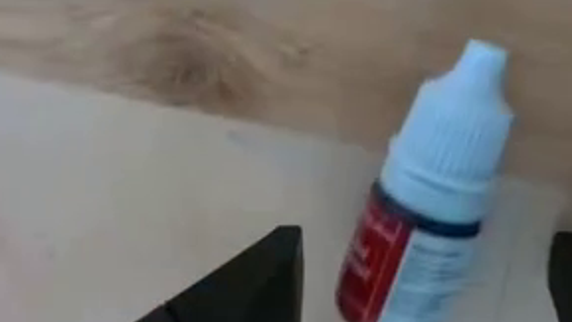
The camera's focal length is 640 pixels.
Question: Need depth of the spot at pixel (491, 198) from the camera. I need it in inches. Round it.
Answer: 4 in, roughly.

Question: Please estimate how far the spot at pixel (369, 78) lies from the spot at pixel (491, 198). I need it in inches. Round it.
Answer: I get 1 in.

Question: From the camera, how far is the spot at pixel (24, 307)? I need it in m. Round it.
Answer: I'd say 0.14 m.

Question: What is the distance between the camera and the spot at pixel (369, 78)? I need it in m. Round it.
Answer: About 0.10 m from the camera.

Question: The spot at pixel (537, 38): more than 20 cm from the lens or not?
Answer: no

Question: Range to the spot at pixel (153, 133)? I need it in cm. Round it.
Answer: Around 12 cm.

